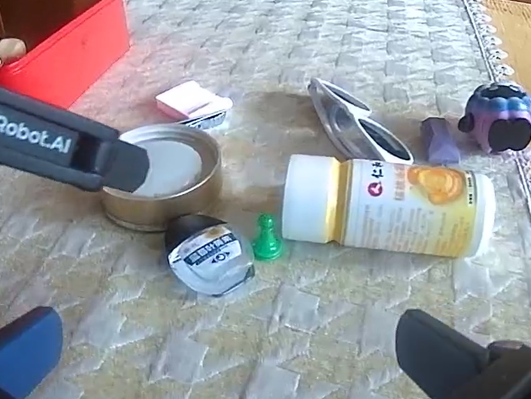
Query: is a 2cm opening between the fingers too small for the white pill bottle? Return a boolean.
Result: True
Query: If the robot picked up the white pill bottle, which horizontal direction would it need to carry it to reach the green pawn?
Result: left
Query: To place the purple toy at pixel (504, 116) at the green pawn, would a person move it down or up in the picture?
Result: down
